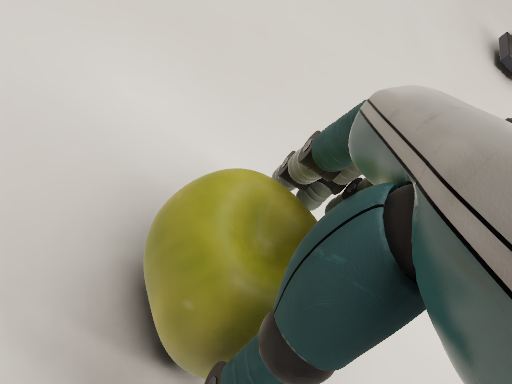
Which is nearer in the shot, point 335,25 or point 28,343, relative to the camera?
point 28,343

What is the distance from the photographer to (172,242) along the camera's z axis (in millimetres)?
154

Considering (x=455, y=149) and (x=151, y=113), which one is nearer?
(x=455, y=149)

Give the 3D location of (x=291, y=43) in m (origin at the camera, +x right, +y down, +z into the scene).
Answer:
(0.030, -0.125, 0.362)

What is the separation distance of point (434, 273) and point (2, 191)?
0.184 m

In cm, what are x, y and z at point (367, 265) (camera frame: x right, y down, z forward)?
(2.3, 1.5, 8.7)

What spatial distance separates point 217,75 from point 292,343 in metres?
0.228

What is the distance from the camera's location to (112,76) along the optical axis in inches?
9.79

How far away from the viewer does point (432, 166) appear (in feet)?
0.271

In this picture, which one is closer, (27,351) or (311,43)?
(27,351)

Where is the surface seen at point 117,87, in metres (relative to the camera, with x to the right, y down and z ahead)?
(-0.079, -0.060, 0.247)

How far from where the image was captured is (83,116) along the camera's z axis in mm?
227

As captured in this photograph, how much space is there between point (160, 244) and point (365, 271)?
0.305 ft

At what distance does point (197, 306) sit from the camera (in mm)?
140

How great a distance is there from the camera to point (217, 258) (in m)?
0.142

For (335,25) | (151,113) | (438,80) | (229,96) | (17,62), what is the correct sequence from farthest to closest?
(438,80) > (335,25) > (229,96) > (151,113) > (17,62)

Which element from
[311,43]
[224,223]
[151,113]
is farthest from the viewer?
[311,43]

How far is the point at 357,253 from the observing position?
8.8cm

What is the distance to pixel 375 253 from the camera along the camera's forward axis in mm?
86

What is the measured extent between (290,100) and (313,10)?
133 mm

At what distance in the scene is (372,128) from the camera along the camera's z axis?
0.381 ft

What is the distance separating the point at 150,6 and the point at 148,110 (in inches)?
3.48

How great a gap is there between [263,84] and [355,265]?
24.8 cm
